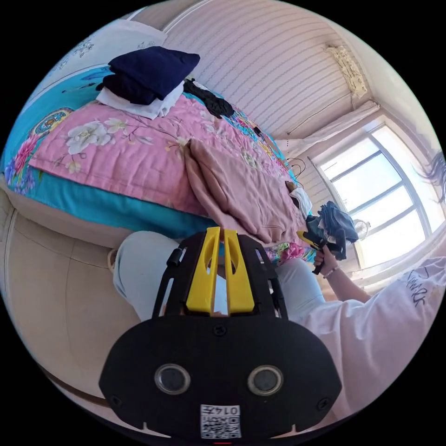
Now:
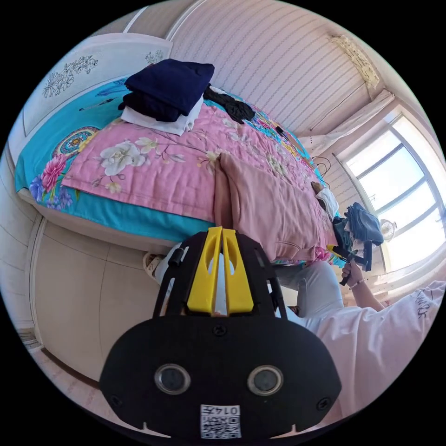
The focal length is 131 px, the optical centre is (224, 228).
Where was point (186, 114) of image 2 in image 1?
[162, 98]
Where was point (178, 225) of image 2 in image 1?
[136, 210]
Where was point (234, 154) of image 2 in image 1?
[207, 143]
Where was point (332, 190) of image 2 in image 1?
[306, 190]
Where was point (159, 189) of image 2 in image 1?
[120, 170]
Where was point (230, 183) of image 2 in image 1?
[199, 168]
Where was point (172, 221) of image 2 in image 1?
[130, 206]
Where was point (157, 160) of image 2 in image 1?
[122, 140]
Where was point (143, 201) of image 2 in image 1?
[100, 183]
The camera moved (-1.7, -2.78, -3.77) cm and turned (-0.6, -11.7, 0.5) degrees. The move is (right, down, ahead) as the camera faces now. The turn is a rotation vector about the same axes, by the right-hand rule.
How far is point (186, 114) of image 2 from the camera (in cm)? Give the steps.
Same point in image 1: (162, 98)
Lens distortion: too large to triangulate
Estimated depth: about 30.4 cm
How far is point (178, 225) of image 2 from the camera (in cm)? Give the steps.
Same point in image 1: (136, 210)
Lens distortion: too large to triangulate
Estimated depth: about 28.8 cm
